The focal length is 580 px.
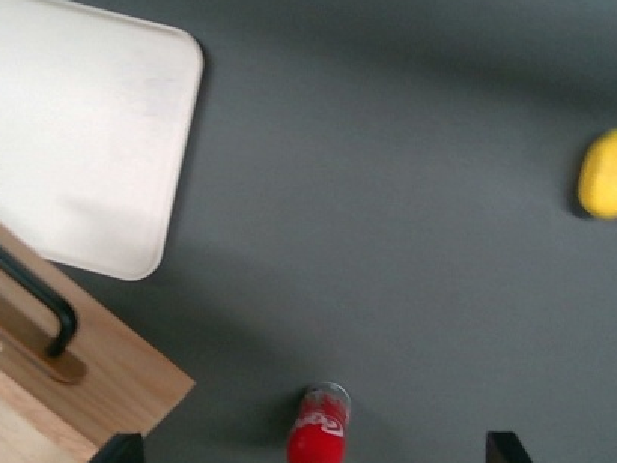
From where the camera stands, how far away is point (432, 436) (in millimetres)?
628

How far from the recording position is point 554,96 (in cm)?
57.8

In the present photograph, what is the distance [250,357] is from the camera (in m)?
0.64

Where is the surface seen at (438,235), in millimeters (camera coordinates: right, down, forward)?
(138, 4, 605)

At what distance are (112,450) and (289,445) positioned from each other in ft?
1.36

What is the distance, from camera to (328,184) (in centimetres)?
61.1

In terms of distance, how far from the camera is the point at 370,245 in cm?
61.3

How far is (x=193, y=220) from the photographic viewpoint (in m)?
0.63

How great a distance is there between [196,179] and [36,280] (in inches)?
10.78

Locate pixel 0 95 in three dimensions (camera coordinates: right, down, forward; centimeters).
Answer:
(-32.4, -14.4, 63.4)

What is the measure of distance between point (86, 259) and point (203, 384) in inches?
7.36

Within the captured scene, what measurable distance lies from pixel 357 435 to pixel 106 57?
48.6 centimetres

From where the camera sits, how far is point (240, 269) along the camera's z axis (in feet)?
2.07

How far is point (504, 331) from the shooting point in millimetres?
608

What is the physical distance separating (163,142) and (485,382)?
1.413 feet

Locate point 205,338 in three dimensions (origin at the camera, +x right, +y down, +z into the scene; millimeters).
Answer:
(-112, 119, 643)

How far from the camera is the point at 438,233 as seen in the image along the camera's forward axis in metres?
0.60

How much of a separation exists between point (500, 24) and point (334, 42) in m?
0.17

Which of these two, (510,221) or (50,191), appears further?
(50,191)

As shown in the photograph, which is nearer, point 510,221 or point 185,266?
point 510,221
